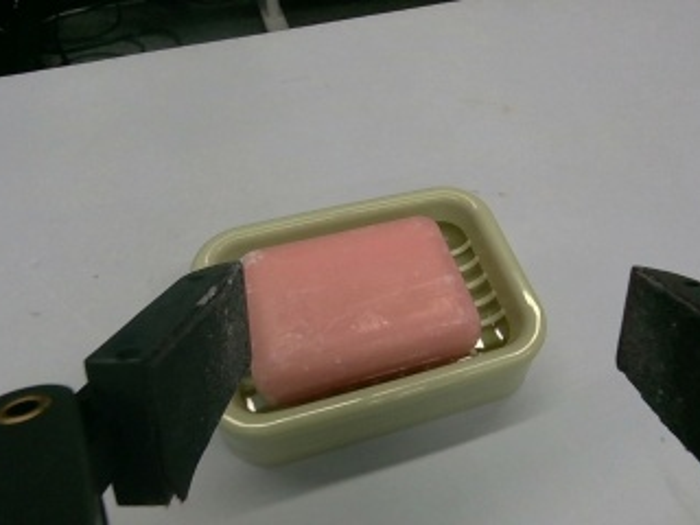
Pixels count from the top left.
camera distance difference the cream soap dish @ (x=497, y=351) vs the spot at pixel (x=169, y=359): 9.3 cm.
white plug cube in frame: NO.
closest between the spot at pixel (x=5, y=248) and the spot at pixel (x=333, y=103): The spot at pixel (x=5, y=248).
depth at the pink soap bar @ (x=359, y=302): 15.8 cm.
